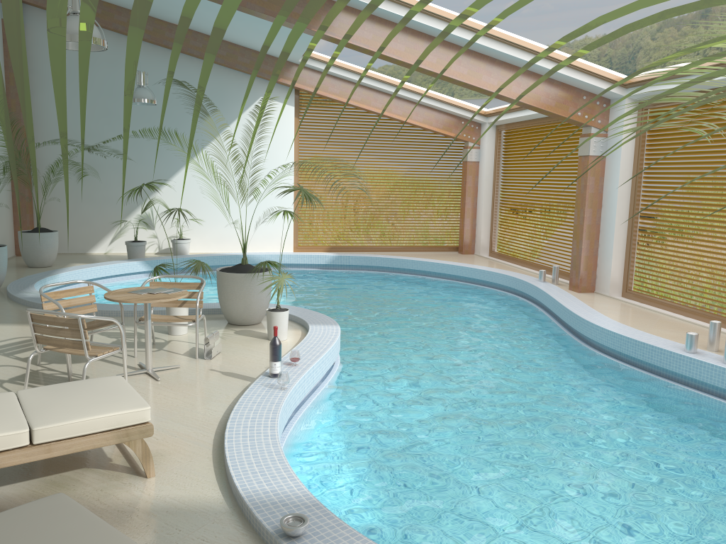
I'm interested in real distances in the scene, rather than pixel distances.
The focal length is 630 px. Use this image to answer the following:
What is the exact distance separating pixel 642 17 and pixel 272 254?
1186cm

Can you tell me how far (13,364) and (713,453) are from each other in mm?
5979

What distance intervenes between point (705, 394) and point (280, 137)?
33.6 ft

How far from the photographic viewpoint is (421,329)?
28.1 feet

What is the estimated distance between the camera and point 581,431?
5.20 meters

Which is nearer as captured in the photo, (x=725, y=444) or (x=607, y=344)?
(x=725, y=444)

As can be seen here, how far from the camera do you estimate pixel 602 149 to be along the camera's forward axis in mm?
9867

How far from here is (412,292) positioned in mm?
11318

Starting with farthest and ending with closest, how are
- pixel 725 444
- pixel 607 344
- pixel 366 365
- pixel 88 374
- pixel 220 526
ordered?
pixel 607 344 → pixel 366 365 → pixel 88 374 → pixel 725 444 → pixel 220 526

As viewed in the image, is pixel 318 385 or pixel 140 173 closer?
pixel 318 385

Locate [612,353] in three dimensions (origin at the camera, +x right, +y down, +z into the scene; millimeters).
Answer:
(2958, 964, 7463)

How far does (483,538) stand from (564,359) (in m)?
4.06

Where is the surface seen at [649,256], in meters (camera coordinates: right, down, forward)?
(4.38, -0.24, 9.61)

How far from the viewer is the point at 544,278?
1068 cm

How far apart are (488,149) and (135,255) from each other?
26.3ft

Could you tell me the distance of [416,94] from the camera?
45.3 ft

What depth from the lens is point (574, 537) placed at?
364 centimetres

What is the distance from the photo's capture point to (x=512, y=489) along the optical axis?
13.7 feet

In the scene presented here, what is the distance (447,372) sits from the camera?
666cm

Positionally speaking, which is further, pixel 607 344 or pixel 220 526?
pixel 607 344

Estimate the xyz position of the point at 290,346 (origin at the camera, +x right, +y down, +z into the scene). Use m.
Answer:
(-0.76, 0.78, 6.57)

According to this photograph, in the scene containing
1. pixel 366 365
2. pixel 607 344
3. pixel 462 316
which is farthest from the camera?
pixel 462 316

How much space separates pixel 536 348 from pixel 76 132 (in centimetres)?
1037
